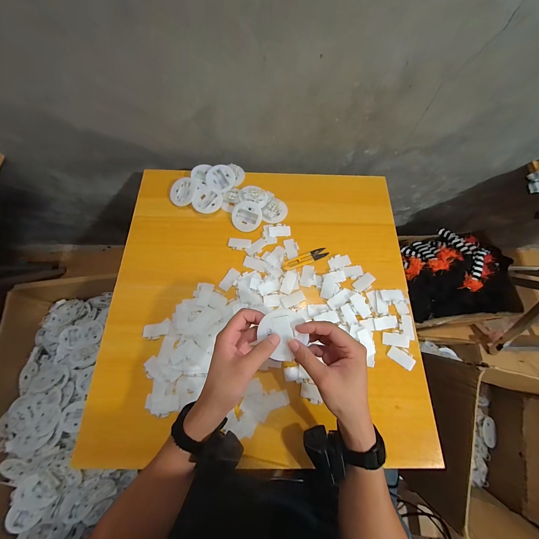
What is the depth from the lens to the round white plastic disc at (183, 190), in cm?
53.8
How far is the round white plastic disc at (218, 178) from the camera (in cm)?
54.5
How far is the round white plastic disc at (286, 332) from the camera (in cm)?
31.1
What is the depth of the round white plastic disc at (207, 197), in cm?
53.3
